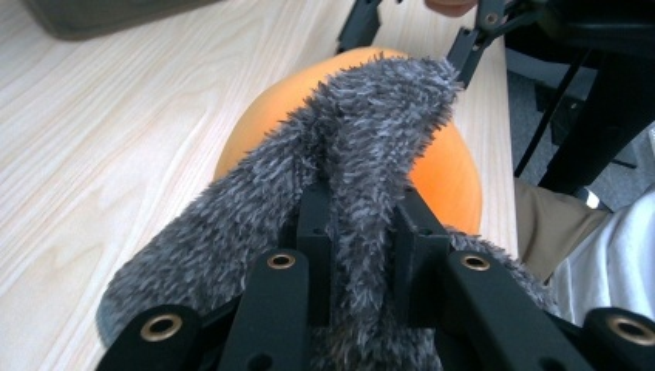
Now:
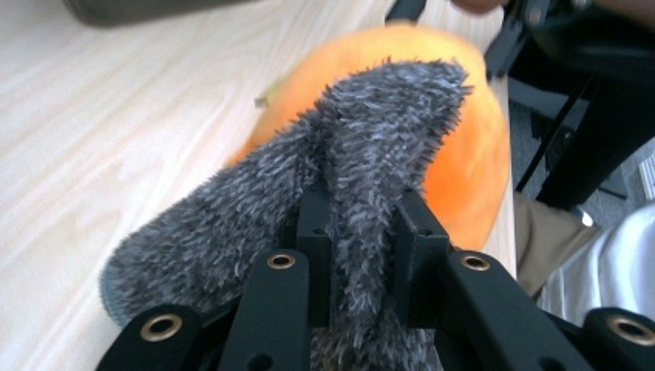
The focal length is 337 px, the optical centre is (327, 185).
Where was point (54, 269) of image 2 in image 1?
[37, 311]
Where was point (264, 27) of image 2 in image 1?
[246, 25]
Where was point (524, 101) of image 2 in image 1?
[527, 73]
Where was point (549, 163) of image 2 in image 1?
[555, 136]
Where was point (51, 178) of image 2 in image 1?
[29, 212]
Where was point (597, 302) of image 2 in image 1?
[605, 295]
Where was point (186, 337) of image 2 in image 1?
on the gripper
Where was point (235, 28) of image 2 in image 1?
[215, 29]
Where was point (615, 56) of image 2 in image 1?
[622, 33]
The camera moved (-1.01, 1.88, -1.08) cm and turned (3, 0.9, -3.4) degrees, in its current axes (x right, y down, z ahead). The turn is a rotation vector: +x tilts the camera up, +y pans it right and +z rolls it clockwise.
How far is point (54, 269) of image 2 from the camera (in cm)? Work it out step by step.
Match in image 1: (37, 311)
Lens distortion: small
With the camera's turn undone = (37, 311) rotated by (-3, -0.9, 3.4) degrees = (14, 315)
Shift in y = 315 - 269 = 46 px
Pixels from centre = 315 - 185 = 130 px
Depth = (focal length × move down - pixels from centre × move ahead) / shift = (337 × 1.88 - 130 × (-1.08)) / 46 = (633.56 - (-140.4)) / 46 = 773.96 / 46 = 16.8 cm
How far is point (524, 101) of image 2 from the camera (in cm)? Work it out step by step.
Match in image 1: (527, 73)
Lens distortion: small
With the camera's turn undone = (527, 73) rotated by (-3, -0.9, 3.4) degrees = (523, 105)
Shift in y = 105 - 101 = 4 px, too small to triangulate
Estimated depth ≈ 145.8 cm
